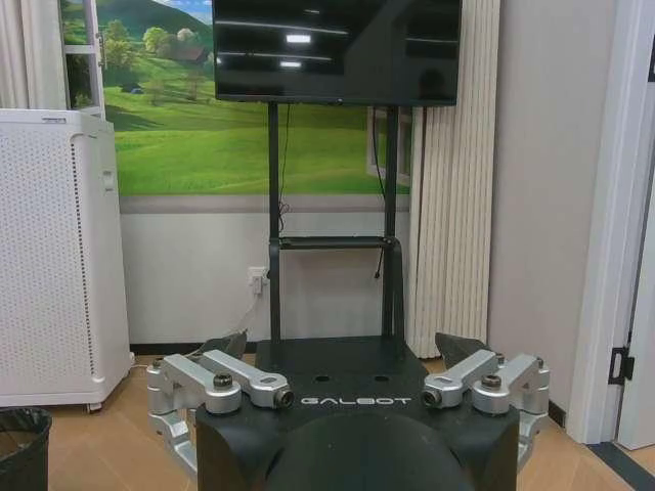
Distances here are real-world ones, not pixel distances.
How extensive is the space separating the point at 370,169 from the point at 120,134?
1.134 meters

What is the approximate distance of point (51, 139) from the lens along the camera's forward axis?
1.259 m

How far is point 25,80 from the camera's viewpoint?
61.80 inches

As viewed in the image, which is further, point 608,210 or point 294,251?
point 294,251

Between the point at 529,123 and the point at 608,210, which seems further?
the point at 529,123

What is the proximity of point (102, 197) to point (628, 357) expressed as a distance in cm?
184.7

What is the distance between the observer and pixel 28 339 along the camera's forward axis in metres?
1.357

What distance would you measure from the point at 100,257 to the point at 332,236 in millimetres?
937

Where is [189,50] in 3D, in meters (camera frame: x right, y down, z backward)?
(-0.578, -0.860, -1.729)

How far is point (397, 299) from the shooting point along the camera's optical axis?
1.702 meters

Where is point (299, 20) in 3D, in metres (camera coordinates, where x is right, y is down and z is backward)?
(-0.090, -0.863, -1.510)

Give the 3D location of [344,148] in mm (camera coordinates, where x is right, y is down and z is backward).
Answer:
(98, -459, -1848)

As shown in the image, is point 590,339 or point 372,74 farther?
point 372,74

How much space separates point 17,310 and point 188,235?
0.712 m

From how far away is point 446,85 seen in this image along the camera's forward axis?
162.4 centimetres

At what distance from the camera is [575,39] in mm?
1318

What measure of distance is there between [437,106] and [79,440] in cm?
179.4

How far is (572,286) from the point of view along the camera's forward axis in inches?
53.19

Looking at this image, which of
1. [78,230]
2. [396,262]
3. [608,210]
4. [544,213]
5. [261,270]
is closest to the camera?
[608,210]

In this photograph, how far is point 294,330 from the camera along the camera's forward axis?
1972 mm

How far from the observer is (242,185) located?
184.1cm

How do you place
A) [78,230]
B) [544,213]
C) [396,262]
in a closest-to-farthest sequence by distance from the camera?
1. [78,230]
2. [544,213]
3. [396,262]

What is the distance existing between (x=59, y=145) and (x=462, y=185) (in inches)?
60.57
